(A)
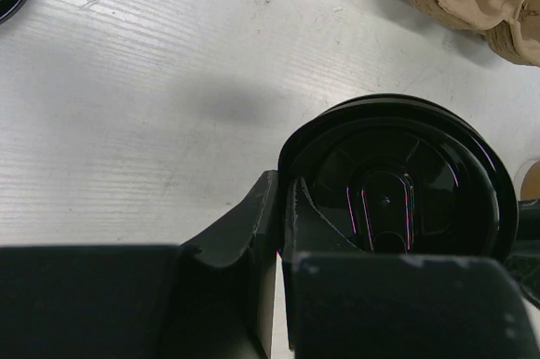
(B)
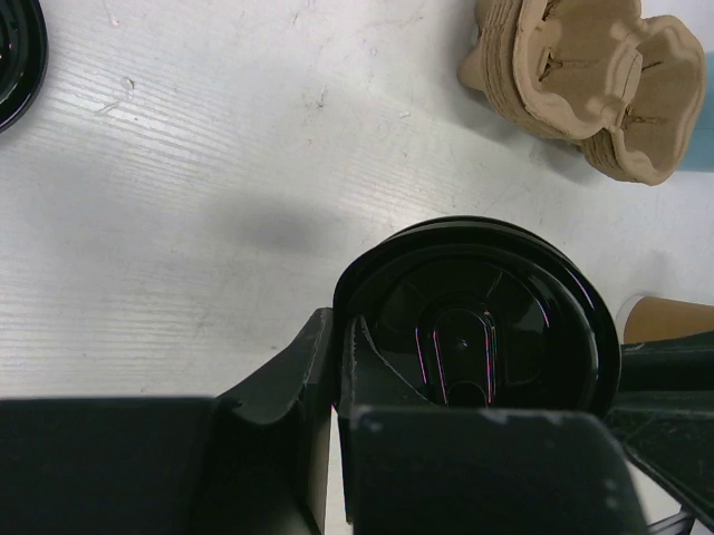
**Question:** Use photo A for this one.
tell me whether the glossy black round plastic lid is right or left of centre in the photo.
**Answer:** right

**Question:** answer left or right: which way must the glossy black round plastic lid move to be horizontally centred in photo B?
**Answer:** left

